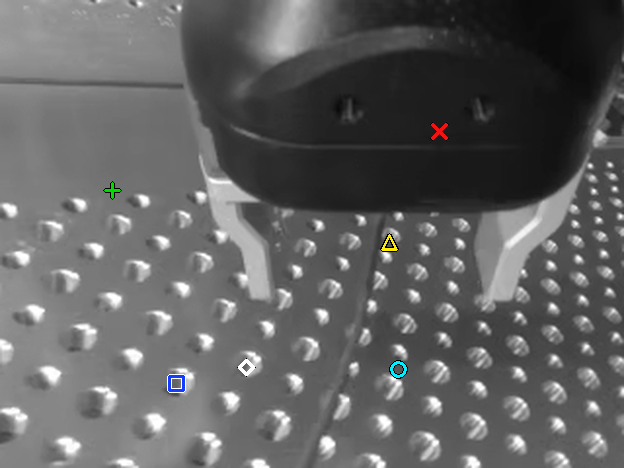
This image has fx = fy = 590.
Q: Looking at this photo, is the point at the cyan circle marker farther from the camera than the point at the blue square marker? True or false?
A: True
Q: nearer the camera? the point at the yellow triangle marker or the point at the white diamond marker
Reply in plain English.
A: The point at the white diamond marker, I think.
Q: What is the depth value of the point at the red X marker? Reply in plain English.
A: Approximately 8.1 cm.
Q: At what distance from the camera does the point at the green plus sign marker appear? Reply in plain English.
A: It's about 20.3 cm away.
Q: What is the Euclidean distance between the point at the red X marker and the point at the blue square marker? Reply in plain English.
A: Best guess: 10.8 cm.
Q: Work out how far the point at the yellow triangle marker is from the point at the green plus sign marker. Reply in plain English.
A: My estimate is 10.2 cm.
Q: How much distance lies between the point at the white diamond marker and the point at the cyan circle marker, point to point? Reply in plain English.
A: About 4.9 cm.
